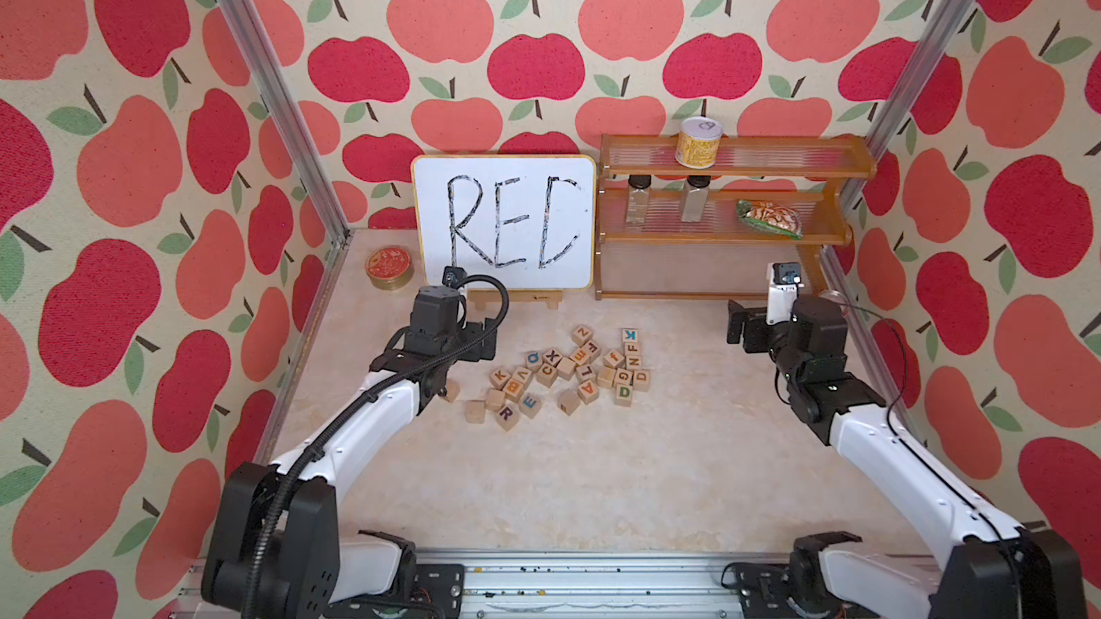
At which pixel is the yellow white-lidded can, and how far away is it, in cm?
(694, 151), 90.3 cm
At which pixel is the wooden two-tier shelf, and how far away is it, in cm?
(763, 222), 97.2 cm
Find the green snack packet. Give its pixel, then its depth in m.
(783, 220), 0.962 m
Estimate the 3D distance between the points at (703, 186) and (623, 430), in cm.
48.0
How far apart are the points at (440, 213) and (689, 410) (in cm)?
60.0
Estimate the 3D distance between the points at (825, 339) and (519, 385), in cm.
52.1
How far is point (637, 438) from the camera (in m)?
0.91
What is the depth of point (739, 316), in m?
0.77
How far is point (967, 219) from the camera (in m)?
0.83
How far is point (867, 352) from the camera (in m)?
1.04
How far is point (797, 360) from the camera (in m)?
0.67
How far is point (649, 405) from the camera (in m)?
0.95
